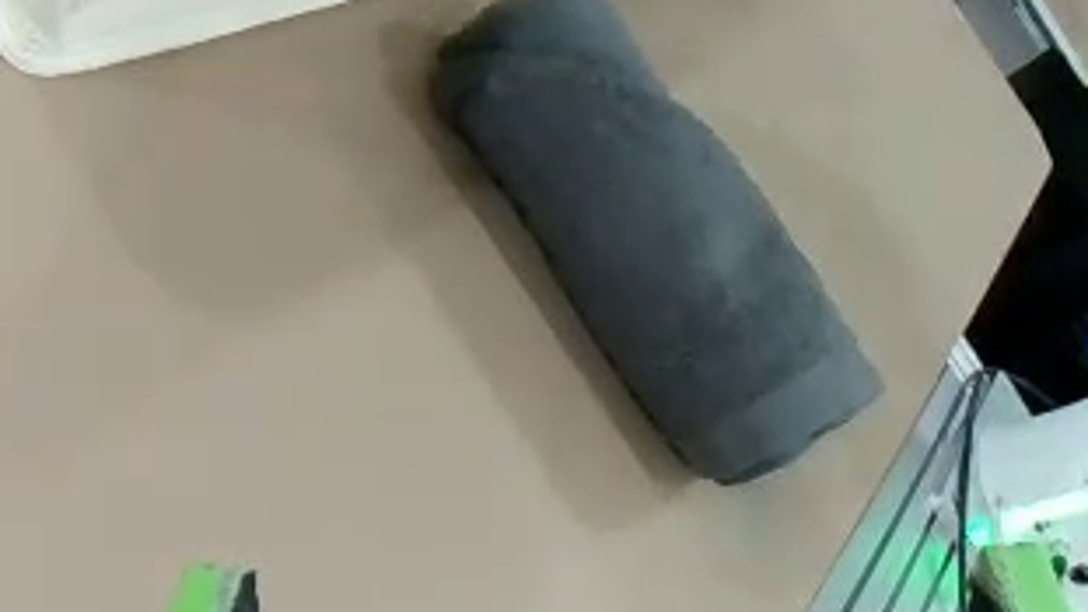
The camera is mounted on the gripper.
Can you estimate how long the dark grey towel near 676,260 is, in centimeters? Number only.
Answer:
20.3
